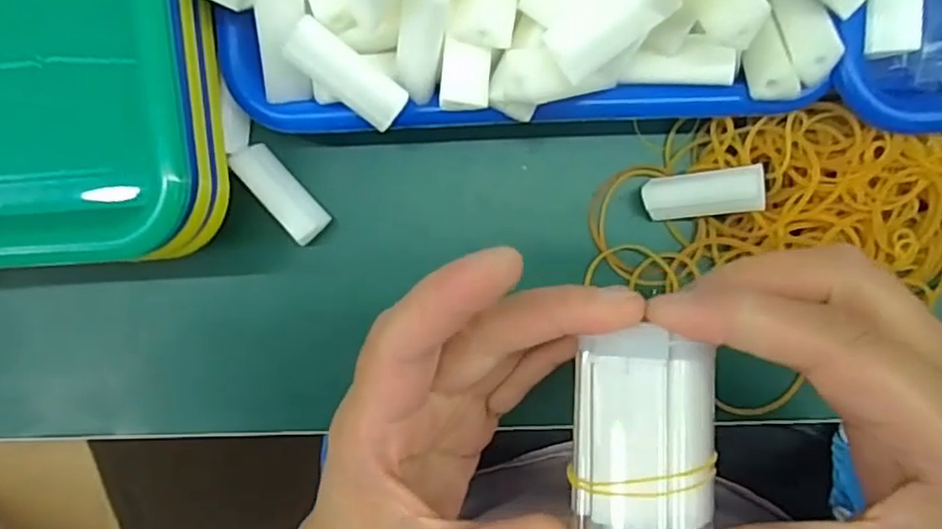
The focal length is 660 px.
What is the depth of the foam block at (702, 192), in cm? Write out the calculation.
Edges: (641, 202), (765, 186)
Actual span ~ 5.1 cm
Span in the image = sqrt((765 - 641)**2 + (202 - 186)**2) = 125 px
Distance from the camera = focal length * actual span / span in the image = 660 * 5.1 / 125 = 26.9 cm
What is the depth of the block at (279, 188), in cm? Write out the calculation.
Edges: (239, 150), (318, 237)
Actual span ~ 5.1 cm
Span in the image = sqrt((318 - 239)**2 + (237 - 150)**2) = 118 px
Distance from the camera = focal length * actual span / span in the image = 660 * 5.1 / 118 = 28.5 cm
